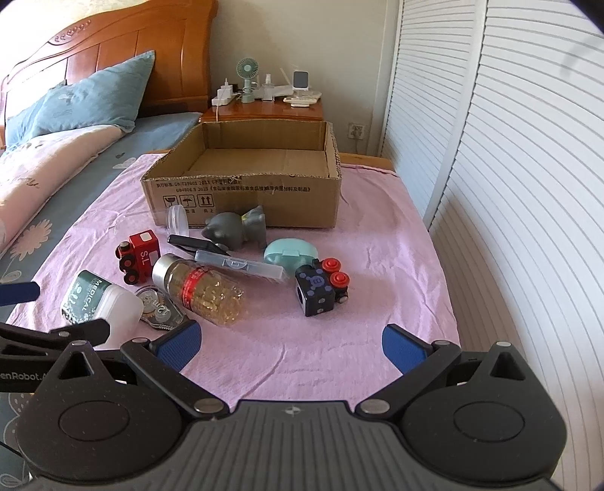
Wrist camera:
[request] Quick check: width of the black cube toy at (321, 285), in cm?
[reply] 5.2 cm
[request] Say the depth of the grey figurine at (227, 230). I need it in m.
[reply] 0.301 m
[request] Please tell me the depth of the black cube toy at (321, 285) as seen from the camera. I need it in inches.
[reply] 10.3 in
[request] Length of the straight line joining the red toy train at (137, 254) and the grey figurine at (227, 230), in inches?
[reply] 4.1 in
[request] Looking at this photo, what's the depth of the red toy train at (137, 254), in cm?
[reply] 26.5 cm
